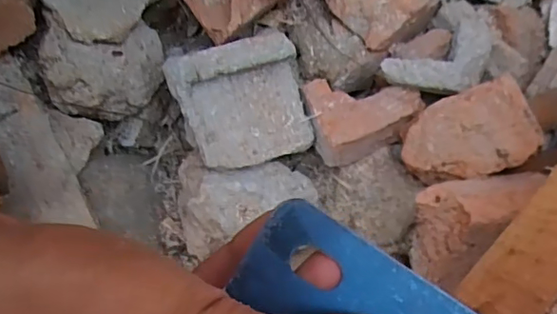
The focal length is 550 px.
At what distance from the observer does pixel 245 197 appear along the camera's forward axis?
392 millimetres

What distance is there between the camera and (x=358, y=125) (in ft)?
1.23

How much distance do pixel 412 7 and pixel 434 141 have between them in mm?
94

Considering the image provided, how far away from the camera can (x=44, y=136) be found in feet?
1.26

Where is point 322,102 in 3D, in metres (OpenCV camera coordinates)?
(0.031, -0.038, 0.382)

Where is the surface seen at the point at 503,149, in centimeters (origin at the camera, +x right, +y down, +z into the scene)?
(13.8, -0.4, 33.6)

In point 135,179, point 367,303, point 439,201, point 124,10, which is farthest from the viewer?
point 135,179

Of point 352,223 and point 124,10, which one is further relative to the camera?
point 352,223

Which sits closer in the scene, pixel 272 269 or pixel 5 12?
pixel 272 269

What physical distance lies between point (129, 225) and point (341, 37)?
21.0 centimetres

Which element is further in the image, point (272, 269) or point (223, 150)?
point (223, 150)

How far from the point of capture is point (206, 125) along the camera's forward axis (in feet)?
1.22

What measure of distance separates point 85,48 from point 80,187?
96 millimetres

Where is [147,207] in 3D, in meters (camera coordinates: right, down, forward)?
(-0.102, 0.040, 0.428)

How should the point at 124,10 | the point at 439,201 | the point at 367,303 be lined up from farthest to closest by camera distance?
the point at 124,10 → the point at 439,201 → the point at 367,303

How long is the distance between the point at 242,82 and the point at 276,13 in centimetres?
6.9

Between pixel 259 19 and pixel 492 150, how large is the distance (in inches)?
7.43

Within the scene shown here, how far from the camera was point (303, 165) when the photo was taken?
435 mm

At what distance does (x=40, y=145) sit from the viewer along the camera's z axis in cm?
38.0

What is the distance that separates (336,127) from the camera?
37.5 cm

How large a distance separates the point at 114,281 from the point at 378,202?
0.33 meters

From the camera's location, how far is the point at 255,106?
375 millimetres

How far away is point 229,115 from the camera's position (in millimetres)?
373
